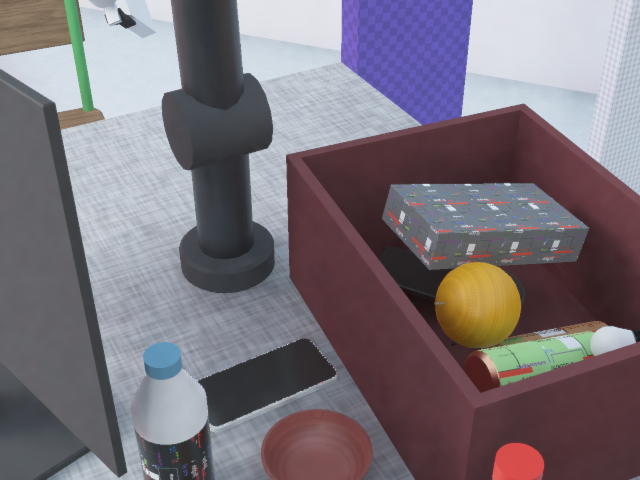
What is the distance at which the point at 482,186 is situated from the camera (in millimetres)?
954

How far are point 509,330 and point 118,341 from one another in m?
0.427

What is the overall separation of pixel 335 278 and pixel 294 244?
122mm

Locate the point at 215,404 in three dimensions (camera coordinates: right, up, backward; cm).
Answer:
(-10.4, -16.4, -91.5)

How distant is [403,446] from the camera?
2.812 feet

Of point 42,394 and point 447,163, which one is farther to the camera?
point 447,163

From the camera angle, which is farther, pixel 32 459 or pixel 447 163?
pixel 447 163

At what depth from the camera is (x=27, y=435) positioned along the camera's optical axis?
2.890ft

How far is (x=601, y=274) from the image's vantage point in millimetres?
995

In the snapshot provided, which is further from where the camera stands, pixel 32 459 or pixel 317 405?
pixel 317 405

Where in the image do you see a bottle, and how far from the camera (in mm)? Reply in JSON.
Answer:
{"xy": [171, 419], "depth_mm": 738}

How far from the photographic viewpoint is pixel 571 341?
32.42 inches

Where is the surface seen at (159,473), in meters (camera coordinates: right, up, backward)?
(-0.135, -0.197, -0.772)

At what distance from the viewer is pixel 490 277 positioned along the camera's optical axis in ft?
2.724

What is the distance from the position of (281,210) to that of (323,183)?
19.7 cm

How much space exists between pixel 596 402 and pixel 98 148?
0.840 meters

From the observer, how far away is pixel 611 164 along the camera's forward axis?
2570 millimetres

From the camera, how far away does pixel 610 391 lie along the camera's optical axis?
752mm
